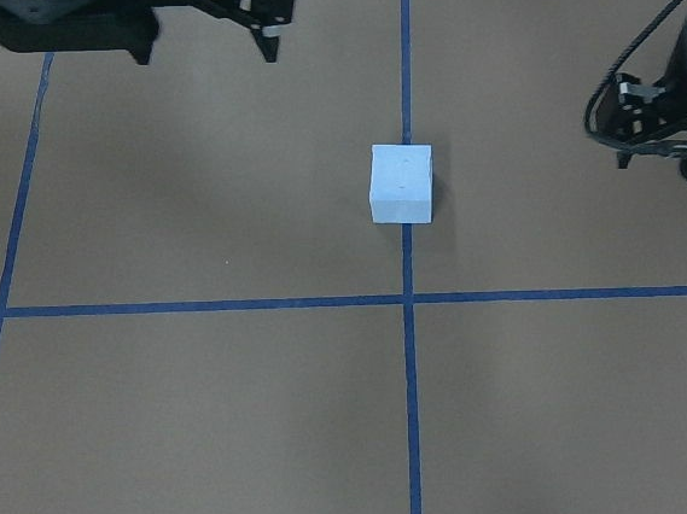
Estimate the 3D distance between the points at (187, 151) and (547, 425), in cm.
47.0
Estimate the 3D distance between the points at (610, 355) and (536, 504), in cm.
15.9
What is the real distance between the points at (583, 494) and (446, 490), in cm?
12.6
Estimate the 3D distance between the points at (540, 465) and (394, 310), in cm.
20.2
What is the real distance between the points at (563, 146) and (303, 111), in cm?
28.8
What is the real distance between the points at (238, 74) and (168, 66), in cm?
7.8
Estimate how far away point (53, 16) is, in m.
0.391
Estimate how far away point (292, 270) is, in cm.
84.3
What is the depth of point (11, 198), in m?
0.853
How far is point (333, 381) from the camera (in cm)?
79.8
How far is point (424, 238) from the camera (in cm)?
85.9
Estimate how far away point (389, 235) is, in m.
0.859
